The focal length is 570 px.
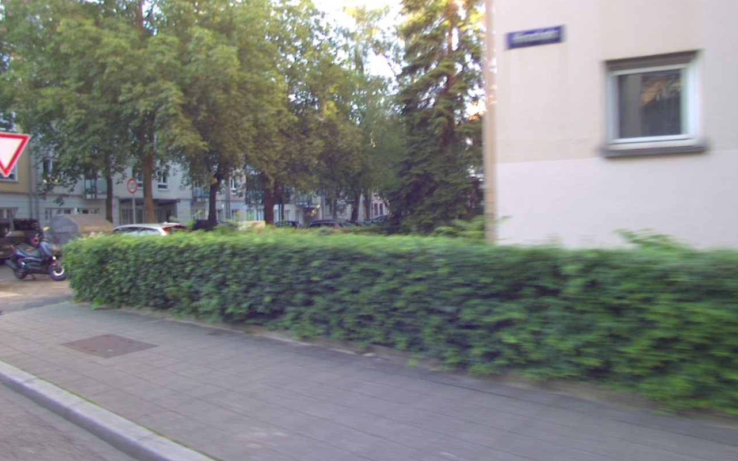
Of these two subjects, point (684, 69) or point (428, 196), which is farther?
point (428, 196)

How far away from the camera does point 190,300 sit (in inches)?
312

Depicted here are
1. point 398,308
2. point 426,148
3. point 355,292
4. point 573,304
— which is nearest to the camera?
point 573,304

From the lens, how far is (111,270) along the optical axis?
9188 millimetres

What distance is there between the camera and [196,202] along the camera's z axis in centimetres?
4858

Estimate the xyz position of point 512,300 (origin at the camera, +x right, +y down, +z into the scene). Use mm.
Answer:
(1203, 572, 4976)

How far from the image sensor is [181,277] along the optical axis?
7.97m

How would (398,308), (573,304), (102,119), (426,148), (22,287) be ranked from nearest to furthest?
(573,304) → (398,308) → (22,287) → (102,119) → (426,148)

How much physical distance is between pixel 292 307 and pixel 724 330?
422 cm

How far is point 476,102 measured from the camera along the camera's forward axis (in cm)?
2489

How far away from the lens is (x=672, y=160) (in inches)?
257

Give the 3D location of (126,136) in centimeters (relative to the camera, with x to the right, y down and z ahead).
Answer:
(-773, -293, 1777)

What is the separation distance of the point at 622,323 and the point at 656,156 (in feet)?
9.45

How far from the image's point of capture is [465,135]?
79.5 ft

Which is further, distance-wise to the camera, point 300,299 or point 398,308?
point 300,299

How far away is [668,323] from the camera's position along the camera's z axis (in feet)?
13.5

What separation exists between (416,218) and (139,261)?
17.7m

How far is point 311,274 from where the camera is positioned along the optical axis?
6.28 metres

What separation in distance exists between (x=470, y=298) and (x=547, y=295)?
0.63m

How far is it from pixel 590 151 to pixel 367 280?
3.02 meters

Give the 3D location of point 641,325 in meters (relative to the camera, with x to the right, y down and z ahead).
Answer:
(1.92, 0.65, 4.25)

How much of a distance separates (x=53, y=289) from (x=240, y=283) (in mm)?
8395

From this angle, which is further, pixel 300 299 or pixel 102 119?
pixel 102 119
